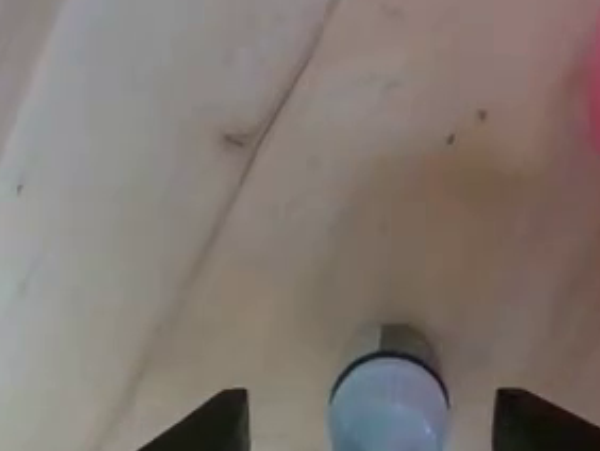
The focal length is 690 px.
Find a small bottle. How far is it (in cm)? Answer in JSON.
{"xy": [388, 405], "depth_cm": 9.1}
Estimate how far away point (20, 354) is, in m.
0.139
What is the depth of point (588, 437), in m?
0.088
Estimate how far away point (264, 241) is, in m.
0.129
